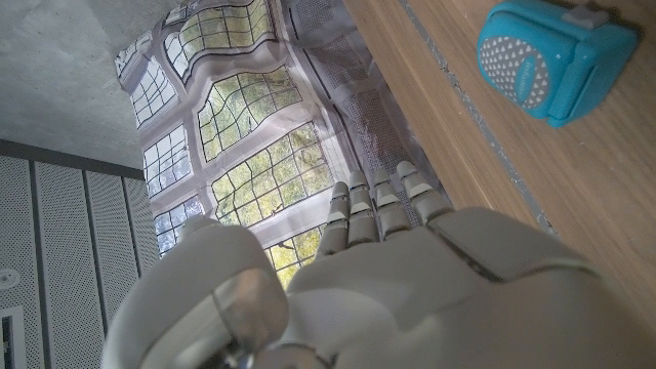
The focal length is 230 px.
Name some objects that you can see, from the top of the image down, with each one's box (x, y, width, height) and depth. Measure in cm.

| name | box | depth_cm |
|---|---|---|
| teal plastic container | [477, 0, 161, 127] | 12.7 |
| window print curtain | [117, 0, 322, 286] | 60.3 |

